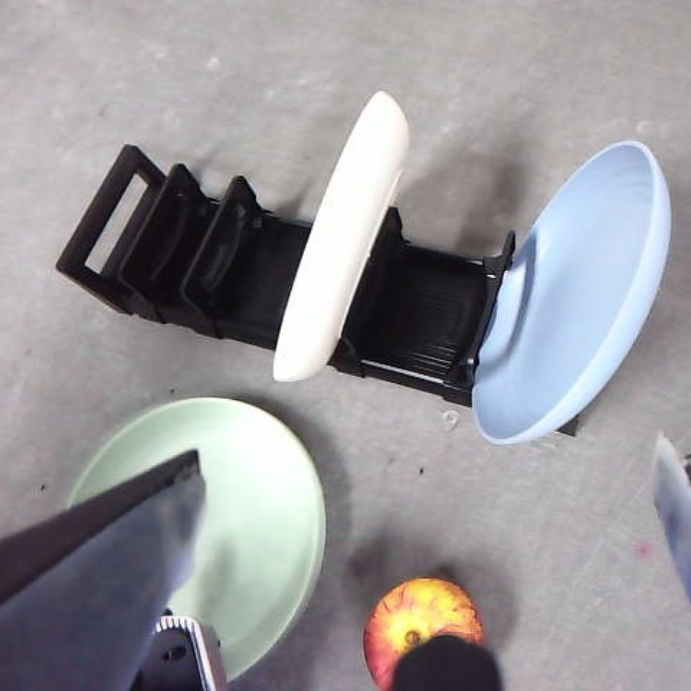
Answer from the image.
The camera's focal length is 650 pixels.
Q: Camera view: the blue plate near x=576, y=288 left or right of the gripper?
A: right
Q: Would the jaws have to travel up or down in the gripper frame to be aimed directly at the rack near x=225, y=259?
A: down
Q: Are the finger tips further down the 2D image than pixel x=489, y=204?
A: Yes.
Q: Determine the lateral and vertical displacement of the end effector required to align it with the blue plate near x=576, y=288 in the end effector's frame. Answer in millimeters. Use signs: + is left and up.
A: -94, -49
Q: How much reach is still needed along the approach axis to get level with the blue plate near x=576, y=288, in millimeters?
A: 298
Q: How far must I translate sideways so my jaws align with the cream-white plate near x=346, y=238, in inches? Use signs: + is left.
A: 1.8
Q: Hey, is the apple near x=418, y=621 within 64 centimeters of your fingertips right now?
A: Yes.
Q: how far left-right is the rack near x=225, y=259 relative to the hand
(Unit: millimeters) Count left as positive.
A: 171
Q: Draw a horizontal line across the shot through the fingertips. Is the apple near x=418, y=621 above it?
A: No.
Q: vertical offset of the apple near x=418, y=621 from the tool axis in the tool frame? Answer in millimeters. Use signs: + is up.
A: -209
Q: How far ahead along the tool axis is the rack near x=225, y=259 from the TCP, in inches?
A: 15.9
